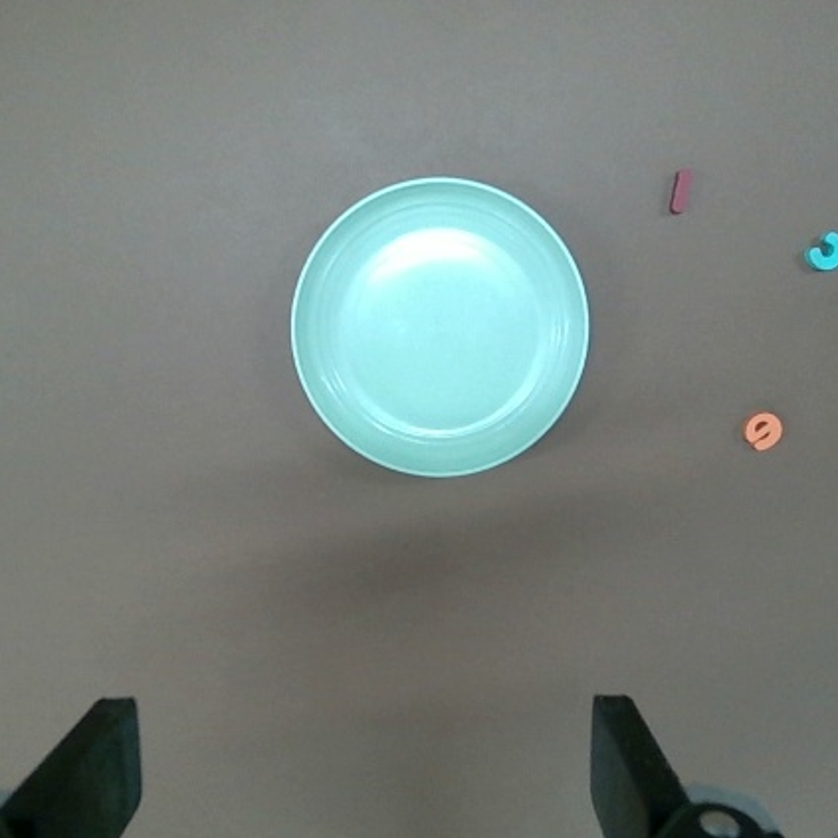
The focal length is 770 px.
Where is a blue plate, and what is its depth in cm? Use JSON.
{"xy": [438, 314], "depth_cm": 52.4}
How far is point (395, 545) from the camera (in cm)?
56.2
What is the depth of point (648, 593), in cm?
56.8
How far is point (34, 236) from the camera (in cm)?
52.3
